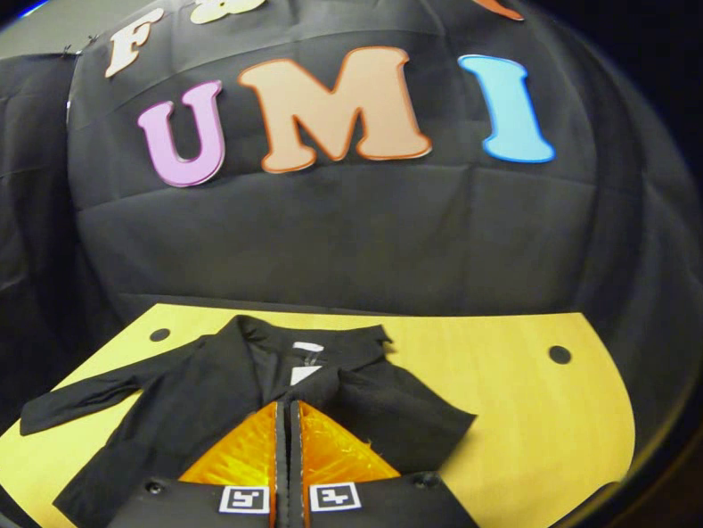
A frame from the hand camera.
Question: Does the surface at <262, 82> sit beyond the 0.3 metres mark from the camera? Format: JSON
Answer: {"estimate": true}

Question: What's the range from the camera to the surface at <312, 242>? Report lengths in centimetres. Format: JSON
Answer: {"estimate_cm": 72.5}

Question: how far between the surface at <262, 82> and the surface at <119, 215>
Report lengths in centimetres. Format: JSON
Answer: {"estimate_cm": 64.7}

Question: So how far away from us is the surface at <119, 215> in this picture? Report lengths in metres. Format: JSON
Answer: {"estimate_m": 0.727}

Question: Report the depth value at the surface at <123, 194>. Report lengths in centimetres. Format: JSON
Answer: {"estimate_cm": 71.0}

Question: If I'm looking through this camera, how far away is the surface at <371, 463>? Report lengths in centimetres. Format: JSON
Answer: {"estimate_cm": 7.9}

